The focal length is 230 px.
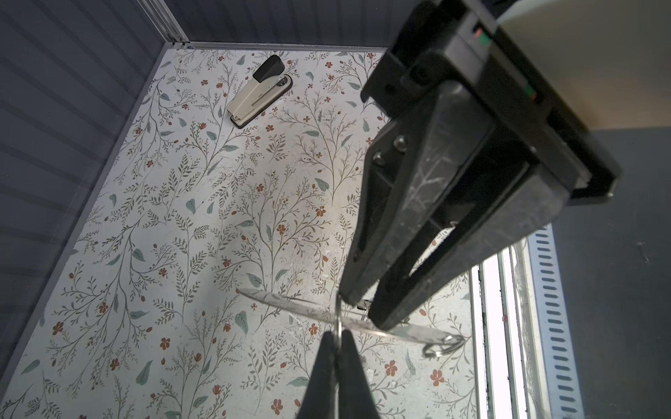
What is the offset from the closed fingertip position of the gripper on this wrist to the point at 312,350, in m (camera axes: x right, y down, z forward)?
(-0.034, 0.146, 0.258)

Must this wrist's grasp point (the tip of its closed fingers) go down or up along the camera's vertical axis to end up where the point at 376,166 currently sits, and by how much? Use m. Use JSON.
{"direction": "up", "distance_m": 0.071}

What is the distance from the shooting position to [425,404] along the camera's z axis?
0.321 meters

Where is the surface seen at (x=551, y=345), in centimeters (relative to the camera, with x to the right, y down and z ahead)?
(30.4, 17.8, 33.1)

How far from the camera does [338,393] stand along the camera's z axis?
0.231 ft

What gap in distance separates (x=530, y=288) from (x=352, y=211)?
29.4 centimetres

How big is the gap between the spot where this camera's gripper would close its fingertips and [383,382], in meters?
0.305

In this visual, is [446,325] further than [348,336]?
Yes

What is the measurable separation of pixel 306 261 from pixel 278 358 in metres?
0.140

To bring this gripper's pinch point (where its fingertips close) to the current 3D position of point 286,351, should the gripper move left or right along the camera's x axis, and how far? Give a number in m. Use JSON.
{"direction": "left", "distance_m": 0.074}

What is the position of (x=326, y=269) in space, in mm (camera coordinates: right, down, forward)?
(-14, 92, 390)

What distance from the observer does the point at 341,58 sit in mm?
540

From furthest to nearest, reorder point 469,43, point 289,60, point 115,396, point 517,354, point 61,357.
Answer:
point 289,60 → point 61,357 → point 115,396 → point 517,354 → point 469,43

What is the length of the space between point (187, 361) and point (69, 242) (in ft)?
1.099

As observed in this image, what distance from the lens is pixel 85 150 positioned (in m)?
0.482

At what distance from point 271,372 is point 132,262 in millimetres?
309

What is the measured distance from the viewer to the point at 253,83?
1.554ft

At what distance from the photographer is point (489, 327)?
345 millimetres

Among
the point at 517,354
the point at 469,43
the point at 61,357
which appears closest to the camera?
the point at 469,43

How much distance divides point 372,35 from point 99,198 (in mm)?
687

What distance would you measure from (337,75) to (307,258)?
0.382m

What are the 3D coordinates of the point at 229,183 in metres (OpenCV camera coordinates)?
(-0.207, -0.047, 0.457)

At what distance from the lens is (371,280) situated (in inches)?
3.52

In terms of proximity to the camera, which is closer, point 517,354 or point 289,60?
point 517,354

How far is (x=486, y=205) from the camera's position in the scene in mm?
86

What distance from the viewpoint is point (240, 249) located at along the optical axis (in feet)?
1.351

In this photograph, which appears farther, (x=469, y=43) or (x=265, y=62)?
(x=265, y=62)
